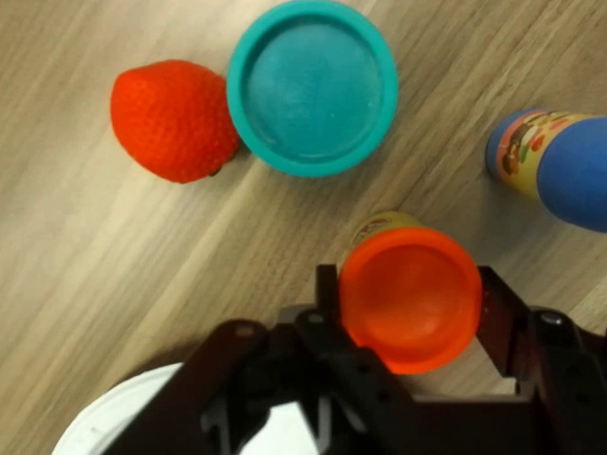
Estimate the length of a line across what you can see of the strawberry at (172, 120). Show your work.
True size: about 4.1 cm
Endpoints: (158, 62), (188, 182)
Size in pixels = sqrt((188 - 158)^2 + (182 - 62)^2) = 124 px
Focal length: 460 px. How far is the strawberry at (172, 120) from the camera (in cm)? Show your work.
Depth = focal length * true size / size in pixels = 460 * 4.1 / 124 = 15.2 cm
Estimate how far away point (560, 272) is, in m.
0.21
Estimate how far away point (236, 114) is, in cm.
13.8
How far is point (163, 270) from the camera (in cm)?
21.4
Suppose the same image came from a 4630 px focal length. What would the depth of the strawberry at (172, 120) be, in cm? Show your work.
Depth = focal length * true size / size in pixels = 4630 * 4.1 / 124 = 153.1 cm
